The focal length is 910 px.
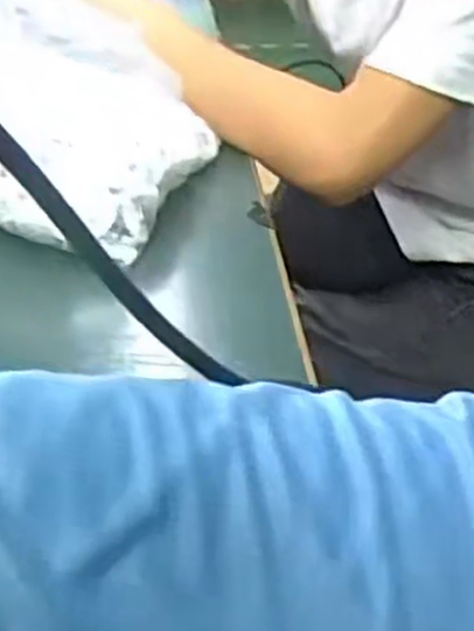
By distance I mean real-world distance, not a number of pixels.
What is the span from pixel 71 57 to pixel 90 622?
471mm

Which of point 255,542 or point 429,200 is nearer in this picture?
point 255,542

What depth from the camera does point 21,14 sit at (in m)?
0.608

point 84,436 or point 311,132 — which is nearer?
point 84,436

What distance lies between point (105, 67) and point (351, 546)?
47.1cm

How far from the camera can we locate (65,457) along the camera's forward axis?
21.5 cm

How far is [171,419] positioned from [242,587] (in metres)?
0.048

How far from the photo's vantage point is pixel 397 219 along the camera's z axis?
0.834 meters

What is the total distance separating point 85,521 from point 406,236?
2.160 feet

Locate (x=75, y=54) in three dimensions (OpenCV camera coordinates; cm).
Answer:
(-10.9, -17.6, 61.6)

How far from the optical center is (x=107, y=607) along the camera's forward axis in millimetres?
219

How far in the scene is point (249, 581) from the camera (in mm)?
234

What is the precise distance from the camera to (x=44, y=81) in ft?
1.928

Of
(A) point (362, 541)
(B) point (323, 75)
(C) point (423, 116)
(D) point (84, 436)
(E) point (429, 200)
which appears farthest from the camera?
(B) point (323, 75)

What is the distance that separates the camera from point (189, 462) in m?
0.227

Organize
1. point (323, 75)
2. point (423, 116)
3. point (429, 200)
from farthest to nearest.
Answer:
point (323, 75)
point (429, 200)
point (423, 116)

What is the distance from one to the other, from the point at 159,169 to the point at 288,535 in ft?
1.212

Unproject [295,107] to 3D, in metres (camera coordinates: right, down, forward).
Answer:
(0.044, -0.155, 0.685)

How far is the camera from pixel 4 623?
0.686 ft

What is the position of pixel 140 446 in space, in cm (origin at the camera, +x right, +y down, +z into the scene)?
(-2.4, 3.2, 22.2)

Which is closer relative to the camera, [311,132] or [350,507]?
[350,507]

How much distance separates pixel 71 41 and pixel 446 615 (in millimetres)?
491

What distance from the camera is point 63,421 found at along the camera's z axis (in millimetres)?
218
